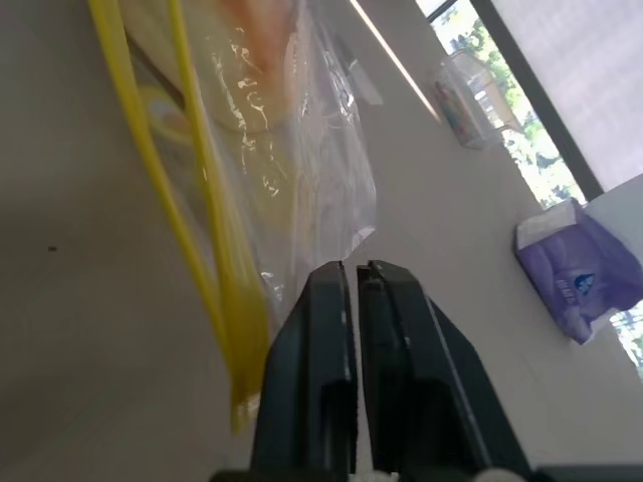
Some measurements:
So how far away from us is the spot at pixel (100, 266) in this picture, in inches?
4.1 inches

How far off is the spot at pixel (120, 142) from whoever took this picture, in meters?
0.124 meters

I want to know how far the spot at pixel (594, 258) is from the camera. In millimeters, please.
360 millimeters

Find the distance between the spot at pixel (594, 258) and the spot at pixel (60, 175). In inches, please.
16.3 inches

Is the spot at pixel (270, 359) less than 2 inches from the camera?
no

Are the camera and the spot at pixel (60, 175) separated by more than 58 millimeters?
yes

